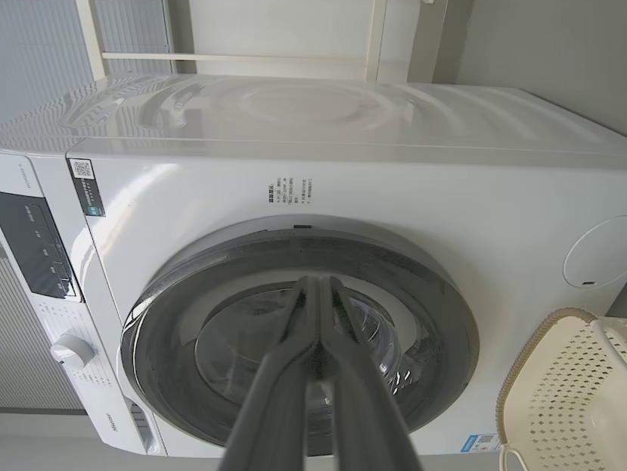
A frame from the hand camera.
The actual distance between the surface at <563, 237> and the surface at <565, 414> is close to 285 millimeters.
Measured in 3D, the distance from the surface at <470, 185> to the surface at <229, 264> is 261 millimeters.
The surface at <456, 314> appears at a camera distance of 423 millimeters.
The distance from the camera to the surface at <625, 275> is 470 millimeters.
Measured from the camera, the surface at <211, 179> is 368 millimeters away.
